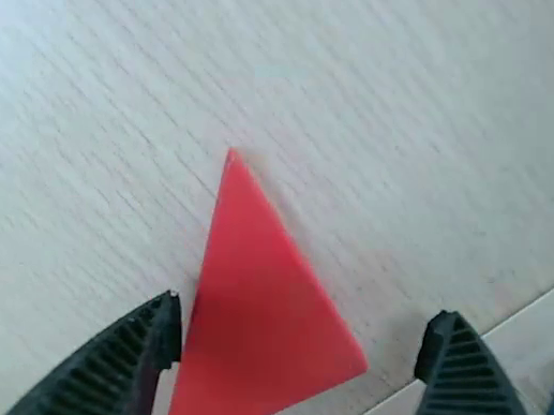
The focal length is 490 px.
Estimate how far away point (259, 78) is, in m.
0.110
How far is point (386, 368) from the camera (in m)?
0.139
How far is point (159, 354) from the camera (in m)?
0.114
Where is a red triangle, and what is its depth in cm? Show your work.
Position in the image: (269, 344)
Endpoints: (195, 305), (355, 341)
Size in pixels = sqrt((355 - 195)^2 + (341 - 305)^2) = 164 px
True size: about 4.4 cm
Distance = focal length * true size / size in pixels = 490 * 4.4 / 164 = 13.1 cm
